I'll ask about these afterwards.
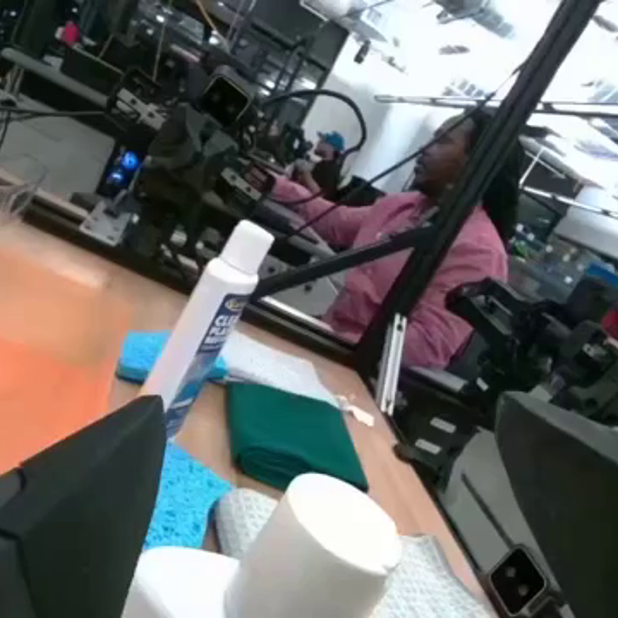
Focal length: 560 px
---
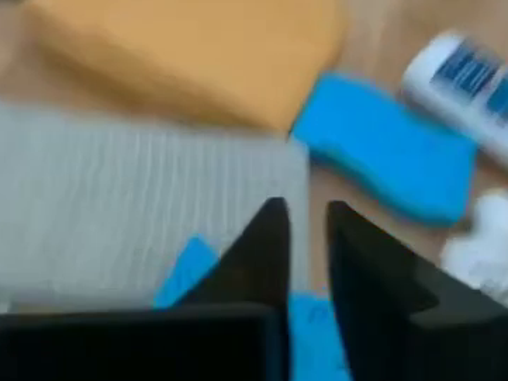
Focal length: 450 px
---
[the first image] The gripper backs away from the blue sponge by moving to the right.
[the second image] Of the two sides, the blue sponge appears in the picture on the right.
